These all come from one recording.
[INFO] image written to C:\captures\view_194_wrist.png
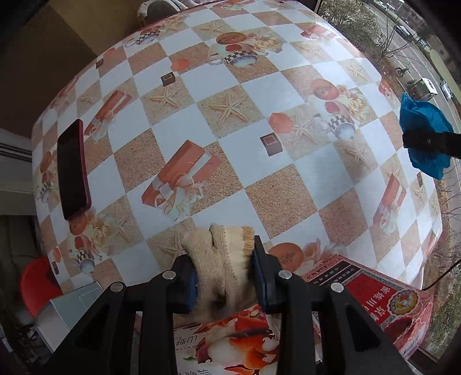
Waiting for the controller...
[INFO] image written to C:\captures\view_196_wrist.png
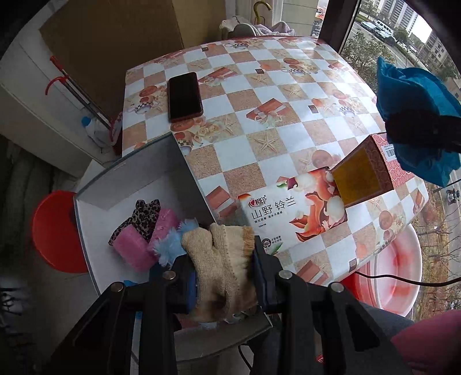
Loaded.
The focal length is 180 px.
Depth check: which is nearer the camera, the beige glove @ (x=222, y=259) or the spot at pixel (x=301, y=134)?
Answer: the beige glove @ (x=222, y=259)
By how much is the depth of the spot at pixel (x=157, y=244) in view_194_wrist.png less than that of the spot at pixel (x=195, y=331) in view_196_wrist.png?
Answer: 38 mm
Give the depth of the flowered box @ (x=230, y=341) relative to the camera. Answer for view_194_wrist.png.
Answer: about 125 mm
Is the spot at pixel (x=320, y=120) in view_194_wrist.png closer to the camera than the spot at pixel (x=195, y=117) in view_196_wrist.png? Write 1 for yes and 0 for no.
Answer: 1
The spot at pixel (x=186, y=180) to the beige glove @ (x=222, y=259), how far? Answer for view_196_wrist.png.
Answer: about 238 mm
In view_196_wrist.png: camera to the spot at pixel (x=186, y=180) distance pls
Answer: about 313 mm
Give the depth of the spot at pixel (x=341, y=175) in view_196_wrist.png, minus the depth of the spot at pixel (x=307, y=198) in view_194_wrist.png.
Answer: 63 mm
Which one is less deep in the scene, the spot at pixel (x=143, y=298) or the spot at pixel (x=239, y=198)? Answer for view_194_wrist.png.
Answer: the spot at pixel (x=143, y=298)
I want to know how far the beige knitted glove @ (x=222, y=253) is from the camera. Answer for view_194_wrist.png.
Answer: about 96 mm
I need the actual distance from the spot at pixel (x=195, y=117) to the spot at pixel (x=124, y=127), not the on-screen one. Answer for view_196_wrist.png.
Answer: about 185 mm
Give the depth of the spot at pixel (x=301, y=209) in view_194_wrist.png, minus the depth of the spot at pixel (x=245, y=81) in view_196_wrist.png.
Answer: -185 mm
